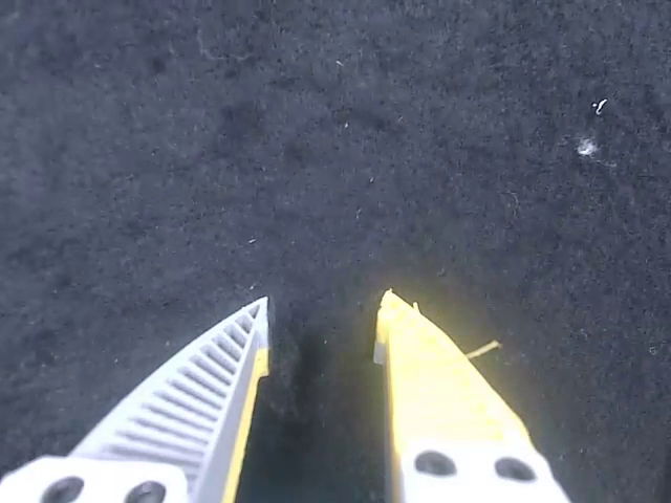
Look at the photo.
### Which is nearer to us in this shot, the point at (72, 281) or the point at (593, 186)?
the point at (72, 281)

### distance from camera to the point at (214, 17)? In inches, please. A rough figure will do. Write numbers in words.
six inches

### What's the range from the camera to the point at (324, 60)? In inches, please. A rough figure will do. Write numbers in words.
six inches

